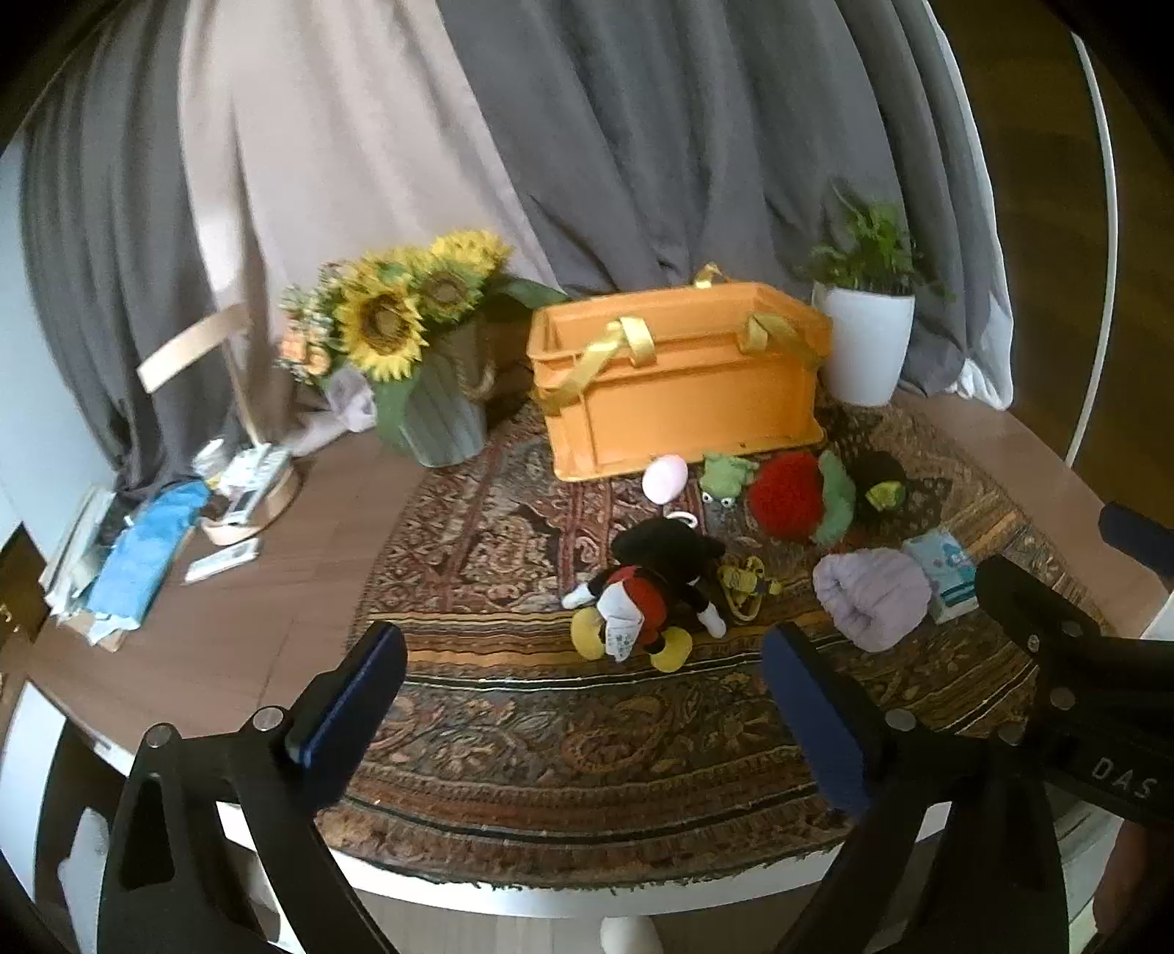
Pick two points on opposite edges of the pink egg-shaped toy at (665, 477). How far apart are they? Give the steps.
Actual size ≈ 5.0 cm
Edges: (649, 500), (680, 457)
Apparent size = √((680 − 649)² + (500 − 457)²) = 53 px
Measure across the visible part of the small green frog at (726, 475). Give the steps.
Actual size ≈ 4.2 cm
Edges: (718, 500), (733, 456)
Apparent size = √((733 − 718)² + (500 − 456)²) = 46 px
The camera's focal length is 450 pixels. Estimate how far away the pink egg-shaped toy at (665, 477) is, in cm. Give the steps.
Depth = focal length × actual size ÷ apparent size = 450 × 5.0 ÷ 53 = 42.5 cm
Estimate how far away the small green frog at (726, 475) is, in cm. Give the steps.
Depth = focal length × actual size ÷ apparent size = 450 × 4.2 ÷ 46 = 41.1 cm
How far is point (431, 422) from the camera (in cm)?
49.1
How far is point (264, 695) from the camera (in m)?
0.30
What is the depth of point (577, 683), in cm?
28.4
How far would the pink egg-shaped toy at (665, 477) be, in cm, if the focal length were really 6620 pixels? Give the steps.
Depth = focal length × actual size ÷ apparent size = 6620 × 5.0 ÷ 53 = 624.5 cm
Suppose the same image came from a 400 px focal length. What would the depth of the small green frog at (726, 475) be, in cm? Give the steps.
Depth = focal length × actual size ÷ apparent size = 400 × 4.2 ÷ 46 = 36.5 cm
